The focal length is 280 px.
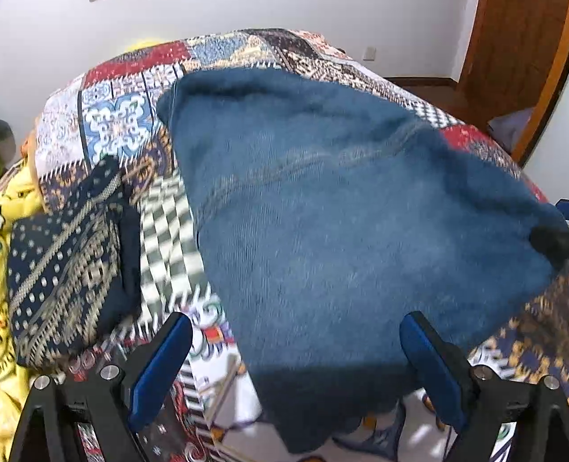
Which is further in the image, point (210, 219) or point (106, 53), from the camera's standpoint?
point (106, 53)

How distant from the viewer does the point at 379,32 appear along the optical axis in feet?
4.193

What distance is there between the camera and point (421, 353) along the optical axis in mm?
82

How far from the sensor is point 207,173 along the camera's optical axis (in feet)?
0.576

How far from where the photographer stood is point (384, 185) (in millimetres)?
165

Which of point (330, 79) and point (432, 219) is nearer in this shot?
point (432, 219)

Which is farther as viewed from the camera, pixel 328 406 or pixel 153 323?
pixel 153 323

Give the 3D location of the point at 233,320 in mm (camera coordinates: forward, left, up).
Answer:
(128, 25, -43)

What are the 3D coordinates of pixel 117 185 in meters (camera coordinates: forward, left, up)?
(0.346, 0.245, 0.068)

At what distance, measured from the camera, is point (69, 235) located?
0.887 feet

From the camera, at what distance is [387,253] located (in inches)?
5.20

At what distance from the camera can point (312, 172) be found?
164 millimetres

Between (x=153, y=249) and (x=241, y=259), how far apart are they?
0.139 meters

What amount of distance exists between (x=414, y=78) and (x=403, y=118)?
6.418ft

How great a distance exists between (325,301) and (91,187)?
0.381 meters

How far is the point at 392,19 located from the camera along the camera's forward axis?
121.1cm

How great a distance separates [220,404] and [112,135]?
0.453 metres

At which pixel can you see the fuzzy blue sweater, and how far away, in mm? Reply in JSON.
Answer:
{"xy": [339, 229], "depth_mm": 141}
